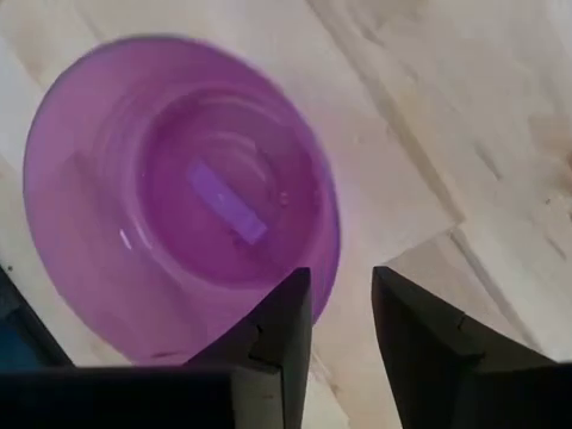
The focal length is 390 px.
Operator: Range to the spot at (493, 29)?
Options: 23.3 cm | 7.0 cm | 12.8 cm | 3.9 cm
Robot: 12.8 cm
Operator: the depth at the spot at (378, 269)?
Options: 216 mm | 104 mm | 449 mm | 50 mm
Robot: 104 mm
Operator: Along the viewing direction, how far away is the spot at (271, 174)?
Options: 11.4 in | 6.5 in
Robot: 6.5 in
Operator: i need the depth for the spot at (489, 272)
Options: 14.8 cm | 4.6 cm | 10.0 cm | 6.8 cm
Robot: 14.8 cm
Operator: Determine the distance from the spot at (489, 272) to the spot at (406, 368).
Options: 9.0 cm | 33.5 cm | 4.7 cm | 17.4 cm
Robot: 9.0 cm
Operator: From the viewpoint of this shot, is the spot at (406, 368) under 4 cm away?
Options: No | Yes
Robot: No
